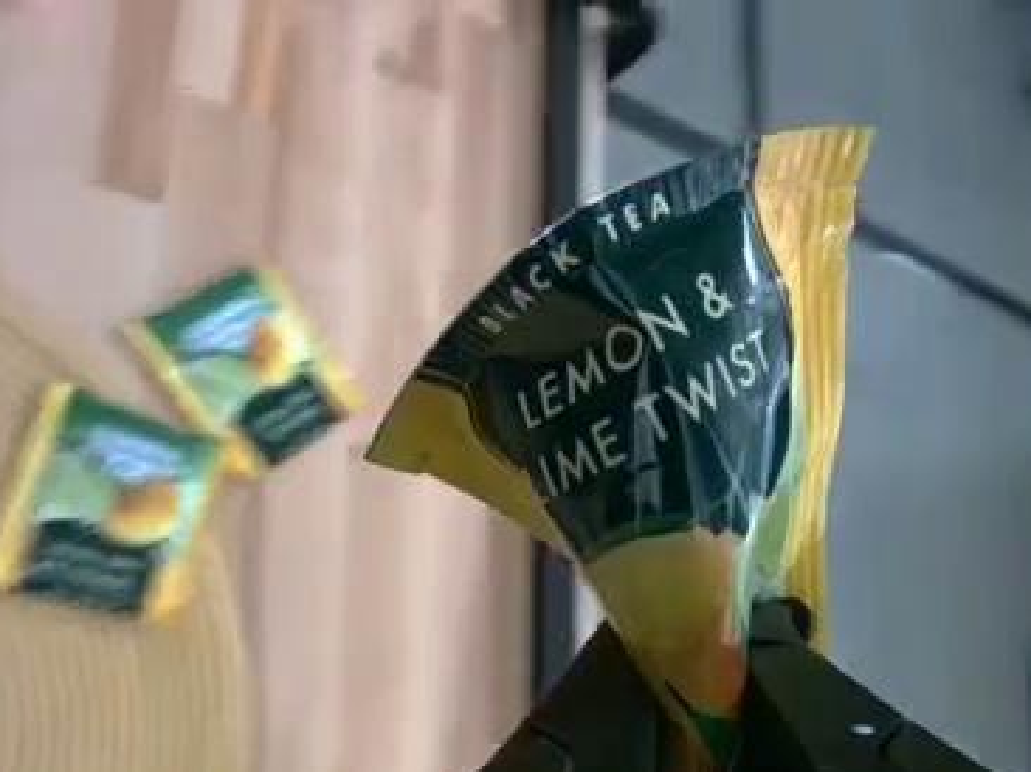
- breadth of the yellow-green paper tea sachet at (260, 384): 6.7 centimeters
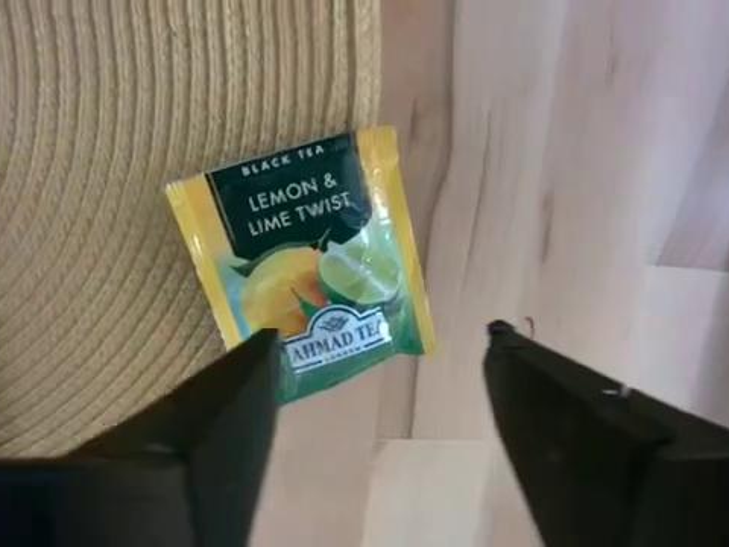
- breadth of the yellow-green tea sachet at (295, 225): 6.2 centimeters
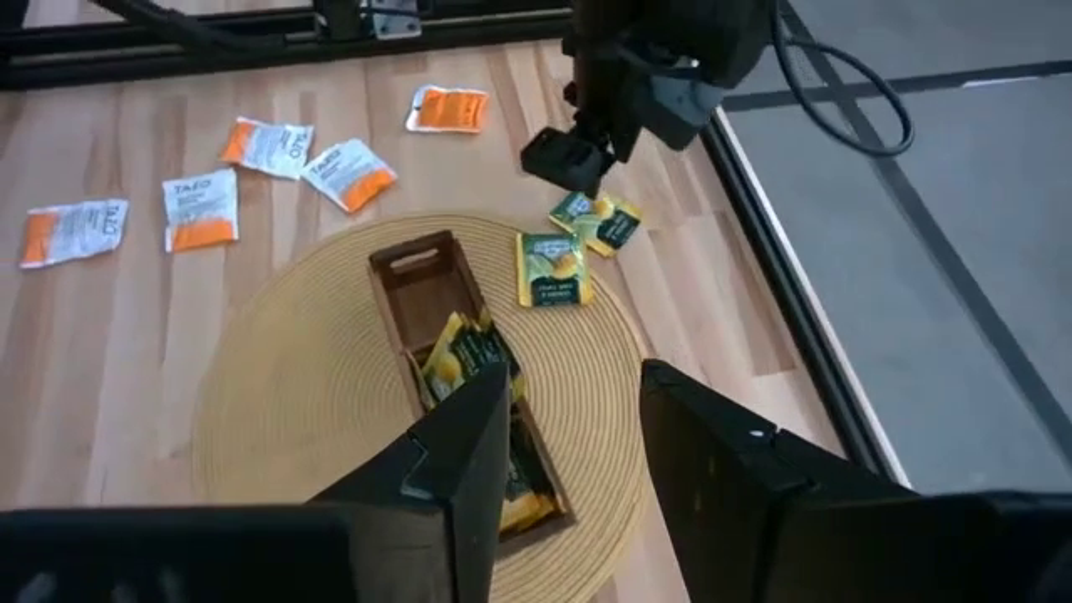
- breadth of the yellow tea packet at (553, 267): 6.3 centimeters
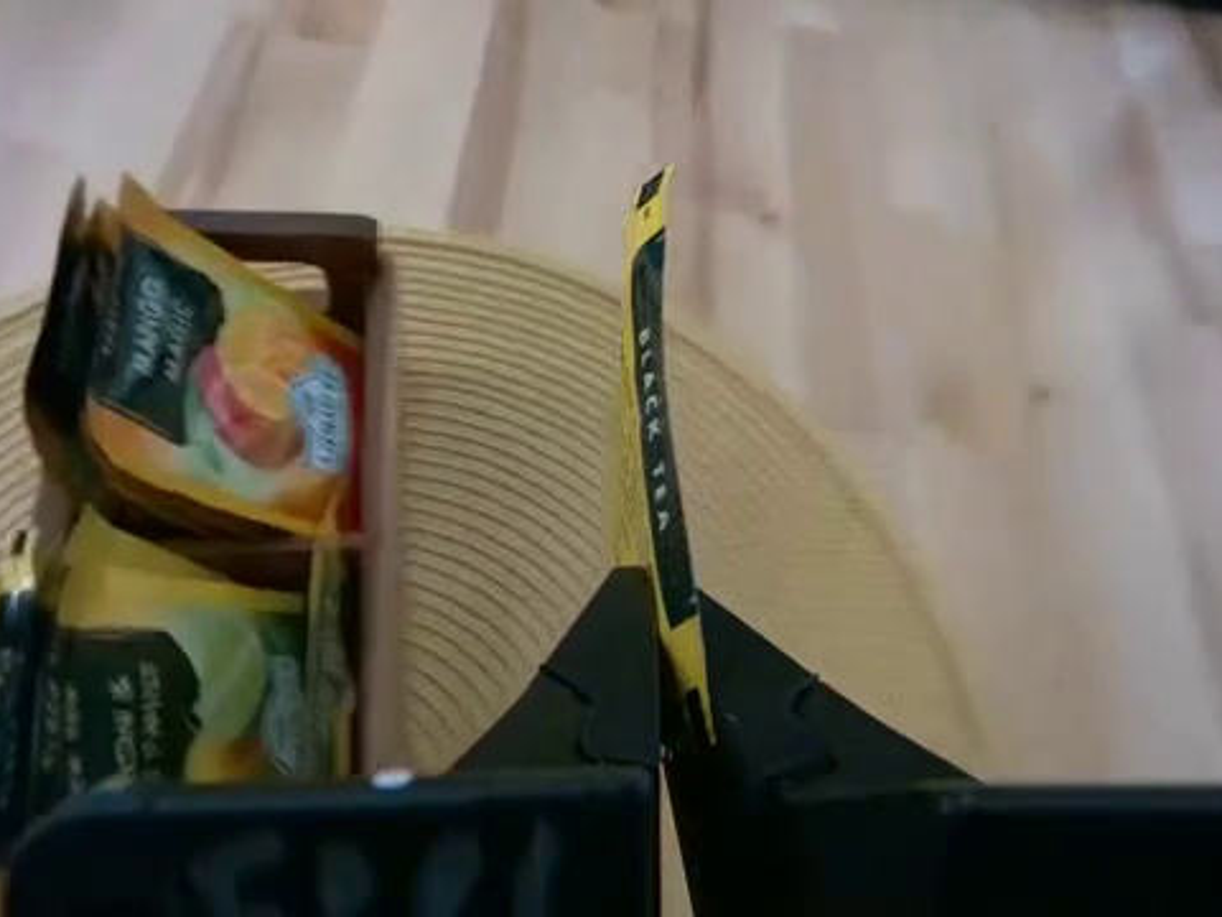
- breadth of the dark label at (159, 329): 2.0 centimeters
